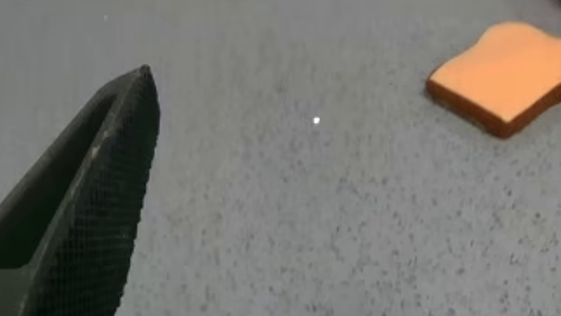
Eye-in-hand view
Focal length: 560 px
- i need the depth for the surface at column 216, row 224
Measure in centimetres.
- That's 38.9cm.
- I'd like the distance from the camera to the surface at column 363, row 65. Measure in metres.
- The camera is 0.496m from the surface at column 363, row 65.
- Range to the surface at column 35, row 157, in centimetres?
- 47.0cm, roughly.
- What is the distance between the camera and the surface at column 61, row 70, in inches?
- 22.1in from the camera.
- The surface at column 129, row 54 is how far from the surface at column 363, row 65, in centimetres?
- I'd say 23.7cm.
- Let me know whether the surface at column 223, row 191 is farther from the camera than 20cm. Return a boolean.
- true
